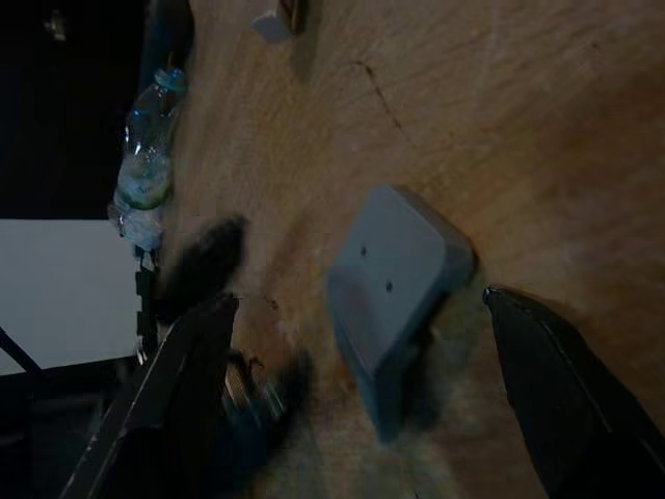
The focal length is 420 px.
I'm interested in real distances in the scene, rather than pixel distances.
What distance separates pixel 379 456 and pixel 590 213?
10.1 centimetres

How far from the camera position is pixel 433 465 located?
4.68 inches

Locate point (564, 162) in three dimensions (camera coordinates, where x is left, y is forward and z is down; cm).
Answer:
(-5.0, 9.0, -1.8)

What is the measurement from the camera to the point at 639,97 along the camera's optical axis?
0.08 m

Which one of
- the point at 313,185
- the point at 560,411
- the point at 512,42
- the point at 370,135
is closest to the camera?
the point at 560,411

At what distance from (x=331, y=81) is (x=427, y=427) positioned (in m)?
0.14

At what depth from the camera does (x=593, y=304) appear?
0.277 feet

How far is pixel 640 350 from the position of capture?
0.08 m

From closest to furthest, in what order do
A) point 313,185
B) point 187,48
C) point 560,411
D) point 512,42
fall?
1. point 560,411
2. point 512,42
3. point 313,185
4. point 187,48

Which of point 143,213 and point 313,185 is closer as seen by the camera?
point 313,185

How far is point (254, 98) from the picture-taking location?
0.26 metres

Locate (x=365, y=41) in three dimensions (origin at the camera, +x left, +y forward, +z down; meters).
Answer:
(-0.012, 0.157, -0.076)

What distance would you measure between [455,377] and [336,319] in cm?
4.6

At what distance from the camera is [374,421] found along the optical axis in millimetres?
128

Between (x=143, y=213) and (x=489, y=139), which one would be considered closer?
(x=489, y=139)

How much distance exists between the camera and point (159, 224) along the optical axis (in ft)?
1.84

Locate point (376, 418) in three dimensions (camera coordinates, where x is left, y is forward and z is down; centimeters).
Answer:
(-1.3, 12.7, 5.2)

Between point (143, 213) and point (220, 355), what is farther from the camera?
point (143, 213)

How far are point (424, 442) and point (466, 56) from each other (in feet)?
0.36

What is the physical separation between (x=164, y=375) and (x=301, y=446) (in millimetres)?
144

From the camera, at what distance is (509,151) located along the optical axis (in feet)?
0.33

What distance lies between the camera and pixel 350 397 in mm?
158

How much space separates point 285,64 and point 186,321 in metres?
0.17
